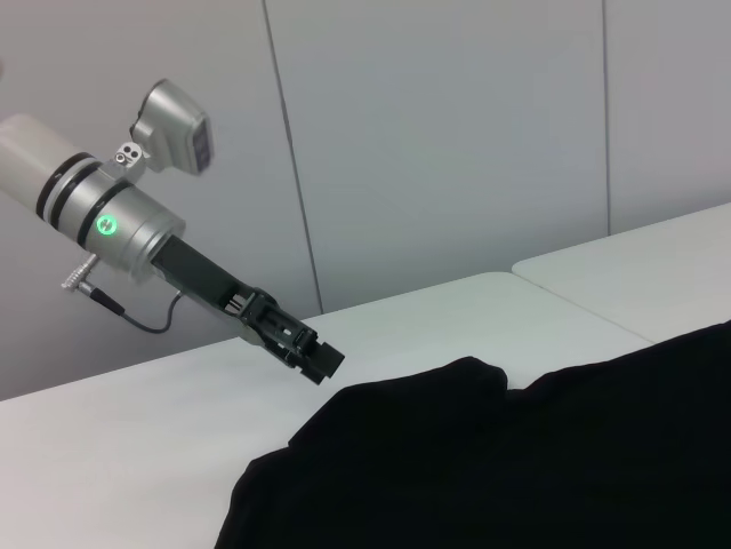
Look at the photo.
camera to pixel x=194, y=181 distance pls
I need it in centimeters. Answer: approximately 77.5 cm
From this vantage point, how far off is pixel x=692, y=477? I need it in centimeters. Answer: approximately 41.1 cm
What depth would a depth sensor at the camera report for pixel x=127, y=33? I need it in centimeters. Answer: approximately 71.3 cm
What's nearer the camera in this picture, pixel x=454, y=288 or pixel x=689, y=414? Answer: pixel x=689, y=414
